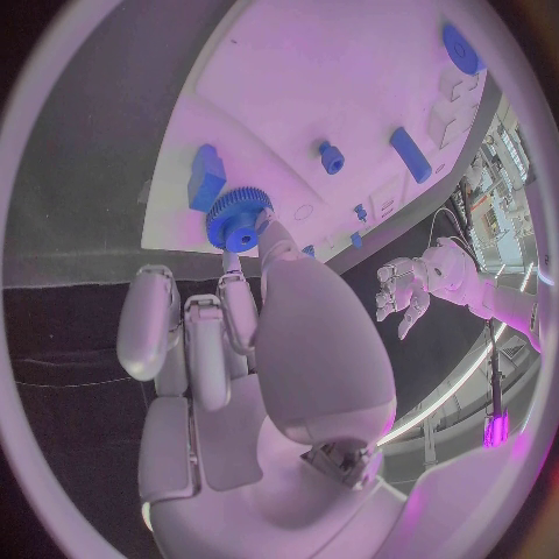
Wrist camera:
front-most of pixel (x=335, y=189), pixel (x=349, y=233) = pixel (x=335, y=189)
depth difference (pixel (x=348, y=246) farther than pixel (x=157, y=185)) = 29.1 centimeters
far object pixel (x=334, y=255) vs pixel (x=261, y=133) = pixel (x=334, y=255)
point-to-point distance pixel (x=335, y=189)–pixel (x=349, y=233) = 17.3 centimeters
